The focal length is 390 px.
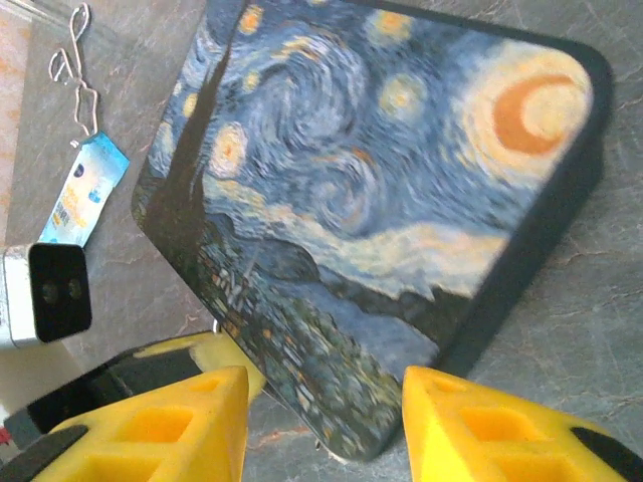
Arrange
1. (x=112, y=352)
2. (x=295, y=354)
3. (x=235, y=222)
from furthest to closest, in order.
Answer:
(x=112, y=352) > (x=235, y=222) > (x=295, y=354)

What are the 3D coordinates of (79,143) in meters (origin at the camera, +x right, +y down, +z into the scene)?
(-0.270, -0.104, 0.428)

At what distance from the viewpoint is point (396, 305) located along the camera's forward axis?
113mm

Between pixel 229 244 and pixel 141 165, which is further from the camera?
pixel 141 165

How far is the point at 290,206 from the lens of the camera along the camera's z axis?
0.14m

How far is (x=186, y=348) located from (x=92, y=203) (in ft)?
0.95

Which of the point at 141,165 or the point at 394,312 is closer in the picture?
the point at 394,312

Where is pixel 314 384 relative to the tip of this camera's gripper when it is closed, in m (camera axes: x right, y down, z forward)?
(-0.004, 0.012, 0.033)

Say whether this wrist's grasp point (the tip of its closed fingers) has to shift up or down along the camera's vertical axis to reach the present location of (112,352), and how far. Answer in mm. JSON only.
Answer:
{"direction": "down", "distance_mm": 67}

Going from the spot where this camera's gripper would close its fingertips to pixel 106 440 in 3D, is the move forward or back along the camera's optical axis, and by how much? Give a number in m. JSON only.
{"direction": "back", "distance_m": 0.033}

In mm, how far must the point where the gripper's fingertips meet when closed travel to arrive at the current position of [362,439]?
32

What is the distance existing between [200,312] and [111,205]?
174 millimetres

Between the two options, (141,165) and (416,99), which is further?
(141,165)

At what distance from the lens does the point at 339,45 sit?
0.13m

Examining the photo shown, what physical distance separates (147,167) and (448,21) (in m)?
0.15

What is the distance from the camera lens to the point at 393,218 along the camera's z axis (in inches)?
4.57

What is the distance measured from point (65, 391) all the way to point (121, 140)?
0.29m

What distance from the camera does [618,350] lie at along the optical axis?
5.47 inches

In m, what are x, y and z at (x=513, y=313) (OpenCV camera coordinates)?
(0.077, 0.031, 0.160)

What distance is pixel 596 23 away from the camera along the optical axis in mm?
154

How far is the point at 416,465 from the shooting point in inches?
3.21

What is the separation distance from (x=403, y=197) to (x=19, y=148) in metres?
0.66

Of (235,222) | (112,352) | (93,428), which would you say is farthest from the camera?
(112,352)

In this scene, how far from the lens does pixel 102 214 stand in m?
0.38

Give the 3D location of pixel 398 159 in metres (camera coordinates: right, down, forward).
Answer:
(0.022, -0.023, 0.117)

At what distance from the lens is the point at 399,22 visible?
4.74 inches

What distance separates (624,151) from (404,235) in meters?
0.10
